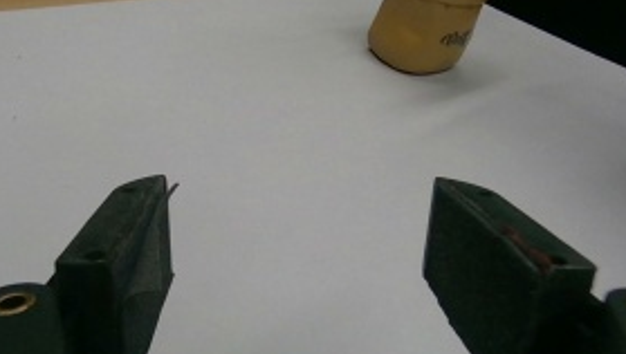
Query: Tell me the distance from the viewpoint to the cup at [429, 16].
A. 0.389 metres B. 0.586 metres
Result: A. 0.389 metres
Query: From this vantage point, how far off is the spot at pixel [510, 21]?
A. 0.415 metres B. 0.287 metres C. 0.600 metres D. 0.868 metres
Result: C. 0.600 metres
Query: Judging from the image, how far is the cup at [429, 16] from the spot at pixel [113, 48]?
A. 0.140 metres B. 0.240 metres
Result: B. 0.240 metres
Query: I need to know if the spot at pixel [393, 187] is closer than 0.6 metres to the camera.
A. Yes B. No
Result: A. Yes
